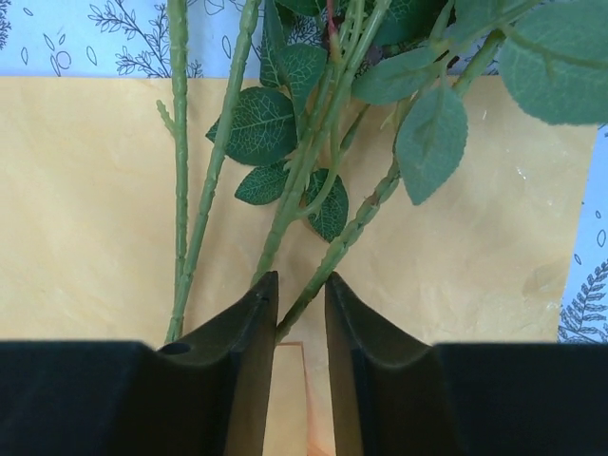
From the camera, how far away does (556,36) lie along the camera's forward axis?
0.086 m

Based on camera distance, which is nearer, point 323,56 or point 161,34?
point 323,56

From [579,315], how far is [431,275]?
66mm

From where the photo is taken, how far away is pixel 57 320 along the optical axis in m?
0.197

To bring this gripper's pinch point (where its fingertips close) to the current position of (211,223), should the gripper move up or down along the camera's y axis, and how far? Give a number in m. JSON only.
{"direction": "up", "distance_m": 0.023}

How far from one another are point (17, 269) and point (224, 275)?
0.113 meters

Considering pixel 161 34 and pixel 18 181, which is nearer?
pixel 161 34

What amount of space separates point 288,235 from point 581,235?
0.123 meters

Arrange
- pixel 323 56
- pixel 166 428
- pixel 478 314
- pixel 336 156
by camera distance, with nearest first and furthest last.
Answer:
pixel 166 428
pixel 323 56
pixel 336 156
pixel 478 314

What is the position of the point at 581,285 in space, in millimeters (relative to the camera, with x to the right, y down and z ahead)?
(118, 23, 157)

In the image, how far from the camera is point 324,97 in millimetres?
130

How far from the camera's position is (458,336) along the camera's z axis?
0.168m

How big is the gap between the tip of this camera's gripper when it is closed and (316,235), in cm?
2.5

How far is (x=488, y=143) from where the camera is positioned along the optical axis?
0.481 feet

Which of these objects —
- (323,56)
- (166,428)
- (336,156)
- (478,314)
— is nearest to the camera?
(166,428)

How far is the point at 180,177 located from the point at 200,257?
39mm

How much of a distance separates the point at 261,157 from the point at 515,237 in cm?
11.1

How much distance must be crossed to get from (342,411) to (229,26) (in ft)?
0.490

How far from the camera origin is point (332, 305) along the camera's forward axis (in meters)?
0.108

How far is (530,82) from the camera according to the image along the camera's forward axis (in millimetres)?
87

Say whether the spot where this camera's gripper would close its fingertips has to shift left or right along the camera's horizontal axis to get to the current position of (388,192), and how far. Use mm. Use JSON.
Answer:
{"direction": "right", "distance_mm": 35}

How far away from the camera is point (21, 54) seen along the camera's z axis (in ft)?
0.551

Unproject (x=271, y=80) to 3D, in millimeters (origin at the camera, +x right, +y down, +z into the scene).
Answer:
(-13, -62, 151)

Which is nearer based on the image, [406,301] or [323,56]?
[323,56]

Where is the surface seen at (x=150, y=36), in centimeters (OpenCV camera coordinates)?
(-6.6, -8.4, 15.8)

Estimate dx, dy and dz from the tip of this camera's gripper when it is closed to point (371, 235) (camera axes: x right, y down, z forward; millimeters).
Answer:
(31, -18, 13)

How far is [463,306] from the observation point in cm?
16.5
